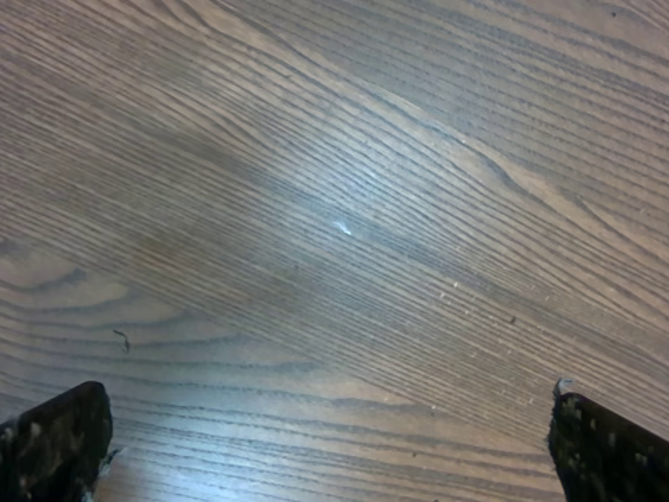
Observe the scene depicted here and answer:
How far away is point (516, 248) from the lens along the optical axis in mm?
287

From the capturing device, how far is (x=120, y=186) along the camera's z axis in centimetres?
24.6

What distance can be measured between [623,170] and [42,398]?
0.379 meters

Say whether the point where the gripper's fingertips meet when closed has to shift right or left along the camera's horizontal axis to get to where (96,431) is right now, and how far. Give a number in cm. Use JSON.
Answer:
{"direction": "left", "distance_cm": 4.8}

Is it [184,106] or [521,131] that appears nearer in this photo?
[184,106]

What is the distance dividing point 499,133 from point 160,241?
211 millimetres

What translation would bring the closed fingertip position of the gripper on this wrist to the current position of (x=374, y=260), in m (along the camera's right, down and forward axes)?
(0.024, -0.028, 0.178)

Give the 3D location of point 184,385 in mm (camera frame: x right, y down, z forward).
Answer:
(-87, 78, 263)

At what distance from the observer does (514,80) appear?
0.275 meters

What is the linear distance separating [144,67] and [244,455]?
229mm

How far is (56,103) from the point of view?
23.7 cm

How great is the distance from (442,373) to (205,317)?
0.494 feet

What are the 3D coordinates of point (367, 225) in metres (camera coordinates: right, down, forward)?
(0.019, -0.015, 0.270)

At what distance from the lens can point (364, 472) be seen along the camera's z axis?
28.6 centimetres

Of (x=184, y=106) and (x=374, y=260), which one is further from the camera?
(x=374, y=260)

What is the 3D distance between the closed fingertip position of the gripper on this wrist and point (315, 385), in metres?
0.187

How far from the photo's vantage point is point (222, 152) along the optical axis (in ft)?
0.830

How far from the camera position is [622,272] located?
300mm

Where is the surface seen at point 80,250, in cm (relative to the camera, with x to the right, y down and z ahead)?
(-13.9, 0.0, 24.7)

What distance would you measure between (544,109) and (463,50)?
2.49 inches

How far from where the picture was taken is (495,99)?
0.274 metres

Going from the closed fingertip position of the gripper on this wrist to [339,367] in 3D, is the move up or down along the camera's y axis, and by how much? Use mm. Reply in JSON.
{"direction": "down", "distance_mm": 37}

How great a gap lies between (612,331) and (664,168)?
0.114 m

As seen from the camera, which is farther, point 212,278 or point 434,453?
point 434,453

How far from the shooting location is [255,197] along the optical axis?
0.847ft
